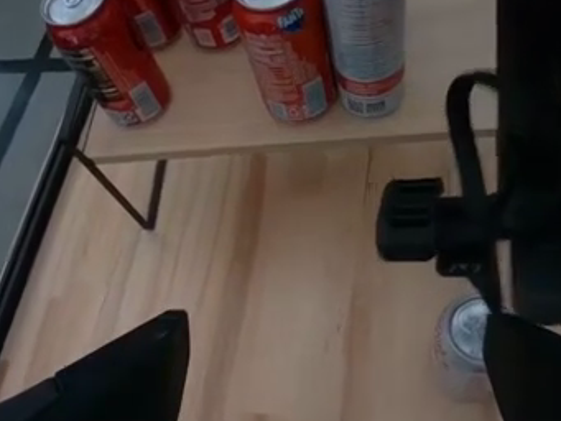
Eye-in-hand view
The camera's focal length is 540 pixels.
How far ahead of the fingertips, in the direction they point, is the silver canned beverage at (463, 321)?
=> Estimated 25.1 centimetres.
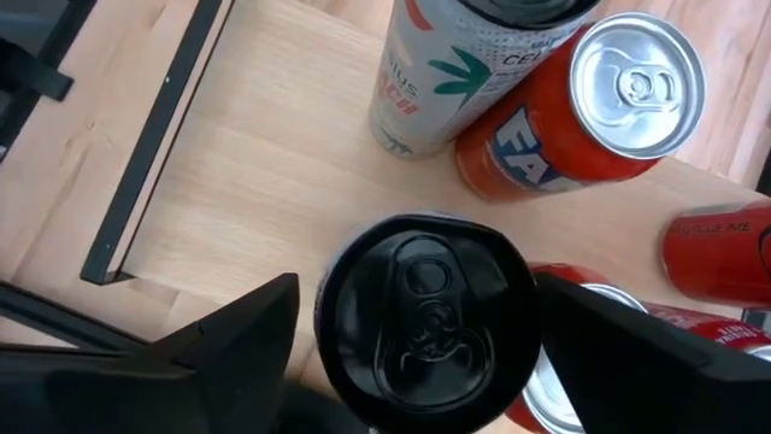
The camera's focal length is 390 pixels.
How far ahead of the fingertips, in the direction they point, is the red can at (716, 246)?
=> Estimated 11.3 centimetres.
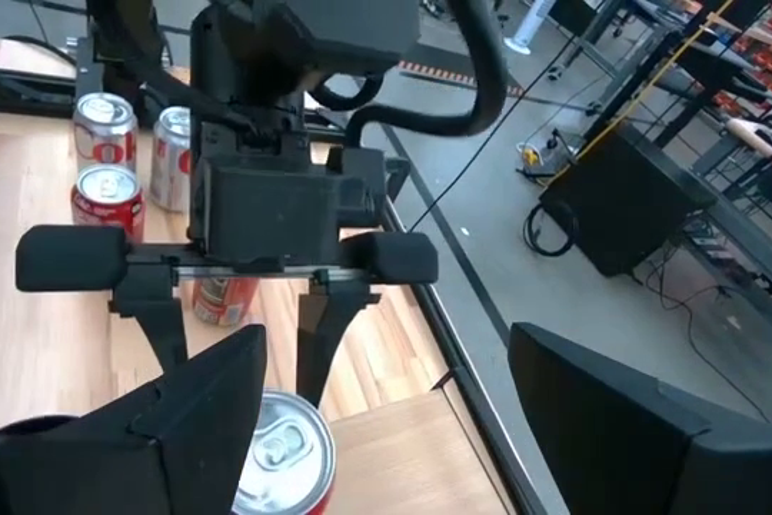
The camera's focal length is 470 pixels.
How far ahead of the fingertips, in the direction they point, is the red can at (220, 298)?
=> Estimated 34.0 centimetres.
